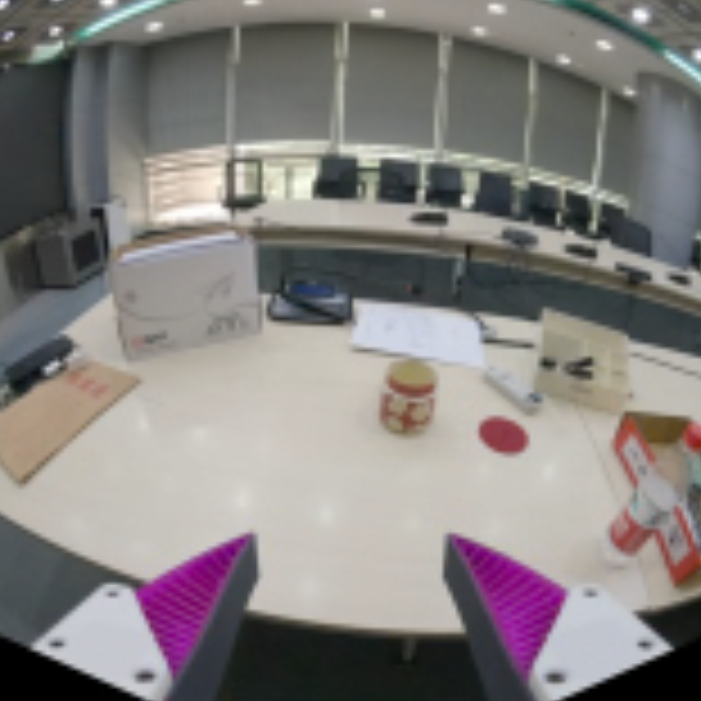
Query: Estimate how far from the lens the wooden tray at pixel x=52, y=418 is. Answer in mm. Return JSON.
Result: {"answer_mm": 586}
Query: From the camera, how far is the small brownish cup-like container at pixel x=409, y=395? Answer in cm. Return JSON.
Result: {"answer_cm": 57.9}
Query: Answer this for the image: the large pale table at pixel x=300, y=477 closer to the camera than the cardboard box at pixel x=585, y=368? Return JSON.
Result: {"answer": true}
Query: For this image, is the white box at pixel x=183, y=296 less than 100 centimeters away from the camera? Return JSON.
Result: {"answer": true}
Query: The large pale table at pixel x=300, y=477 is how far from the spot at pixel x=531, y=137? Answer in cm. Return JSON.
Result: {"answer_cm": 580.1}
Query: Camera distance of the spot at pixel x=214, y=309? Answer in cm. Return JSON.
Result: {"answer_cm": 80.9}
